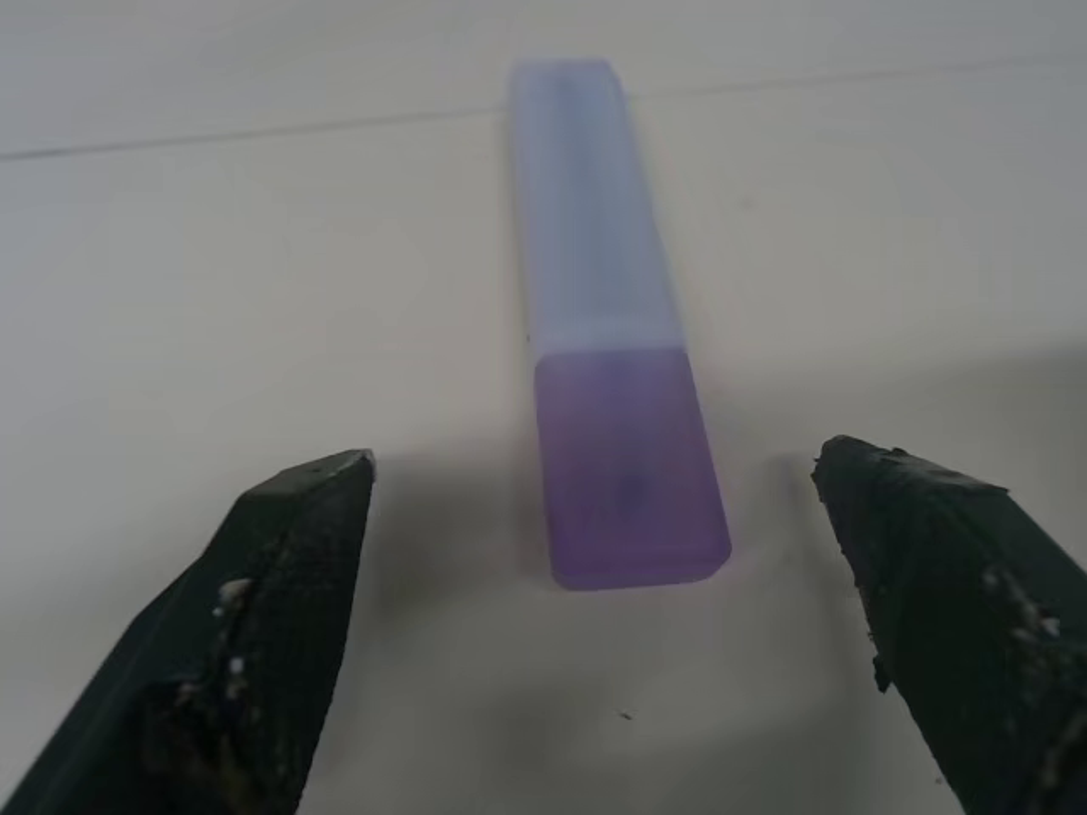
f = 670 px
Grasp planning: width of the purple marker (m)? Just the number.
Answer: 0.027
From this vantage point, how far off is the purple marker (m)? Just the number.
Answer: 0.119
